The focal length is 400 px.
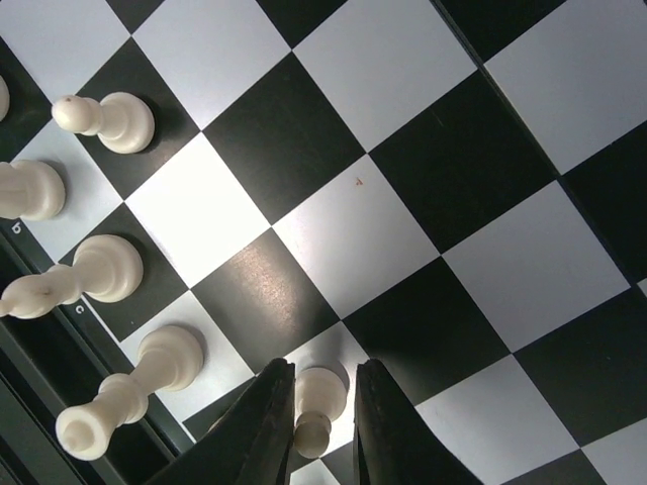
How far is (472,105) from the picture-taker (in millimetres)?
92

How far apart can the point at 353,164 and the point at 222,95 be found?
3.9 cm

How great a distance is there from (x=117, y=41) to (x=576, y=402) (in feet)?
0.50

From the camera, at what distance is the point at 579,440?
0.10 m

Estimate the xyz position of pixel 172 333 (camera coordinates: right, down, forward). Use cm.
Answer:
(-4.4, 2.6, 11.3)

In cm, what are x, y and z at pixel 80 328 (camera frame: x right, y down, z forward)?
(-7.7, 2.8, 12.4)

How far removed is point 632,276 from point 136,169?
0.426 ft

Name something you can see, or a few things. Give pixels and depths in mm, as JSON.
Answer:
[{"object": "white pawn", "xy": [314, 412], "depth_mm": 92}, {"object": "board", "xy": [349, 244], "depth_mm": 103}]

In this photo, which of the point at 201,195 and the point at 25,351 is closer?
the point at 201,195

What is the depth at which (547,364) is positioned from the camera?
100 millimetres

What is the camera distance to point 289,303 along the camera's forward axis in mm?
109

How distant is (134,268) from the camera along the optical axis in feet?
0.37

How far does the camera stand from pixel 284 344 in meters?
0.11

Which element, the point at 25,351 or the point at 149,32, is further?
the point at 25,351

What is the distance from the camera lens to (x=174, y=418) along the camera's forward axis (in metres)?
0.12

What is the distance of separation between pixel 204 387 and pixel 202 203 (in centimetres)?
5.6

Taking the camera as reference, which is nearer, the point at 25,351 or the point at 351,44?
the point at 351,44

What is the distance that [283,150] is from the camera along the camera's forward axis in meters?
0.10
